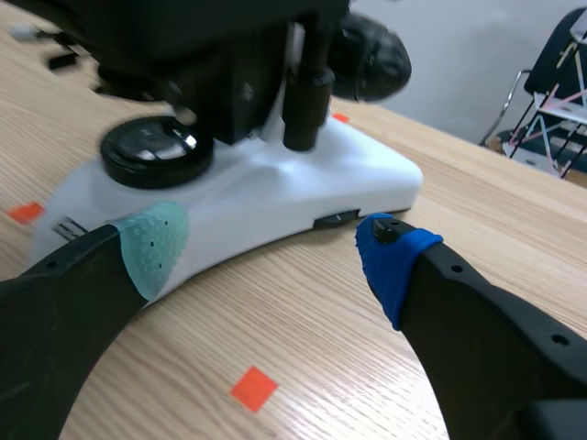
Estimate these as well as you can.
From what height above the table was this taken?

About 20.7cm

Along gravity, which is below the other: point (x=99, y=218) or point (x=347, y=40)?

Point (x=99, y=218)

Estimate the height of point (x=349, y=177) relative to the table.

About 4.9cm

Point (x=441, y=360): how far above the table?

About 12.3cm

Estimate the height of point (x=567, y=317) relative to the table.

About 0.0cm

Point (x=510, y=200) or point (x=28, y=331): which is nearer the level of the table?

Point (x=510, y=200)

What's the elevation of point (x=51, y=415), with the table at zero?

About 11.1cm

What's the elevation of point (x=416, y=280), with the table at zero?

About 12.9cm

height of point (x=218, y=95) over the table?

About 12.4cm

